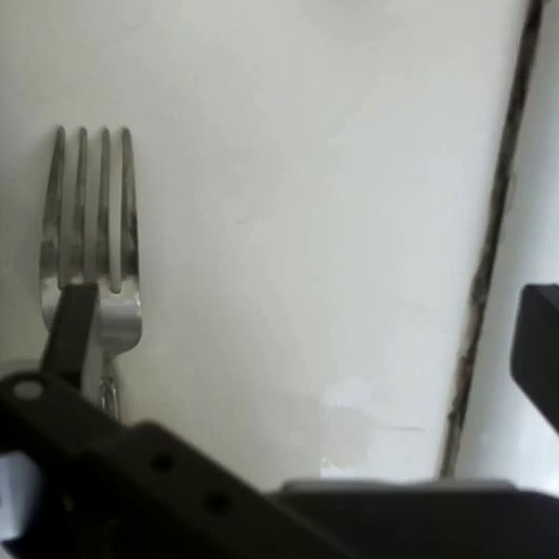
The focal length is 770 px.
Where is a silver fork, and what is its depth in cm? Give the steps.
Position in the image: (120, 285)
Endpoints: (41, 274), (138, 270)
Size in the image = √((138 − 41)² + (274 − 270)²) = 97 px
Real size ≈ 2.6 cm
Depth = focal length × real size / size in the image = 770 × 2.6 / 97 = 20.6 cm
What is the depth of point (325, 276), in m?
0.21
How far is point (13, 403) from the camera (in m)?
0.11
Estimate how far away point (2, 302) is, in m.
0.22
